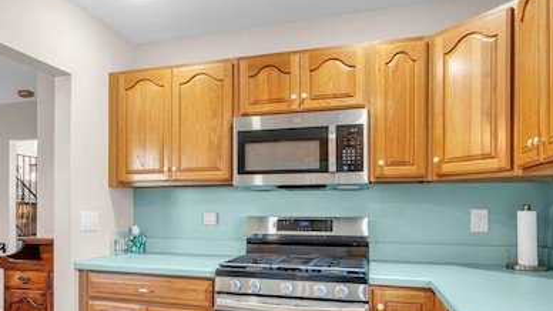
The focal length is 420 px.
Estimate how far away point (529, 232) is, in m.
2.130
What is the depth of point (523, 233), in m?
2.165
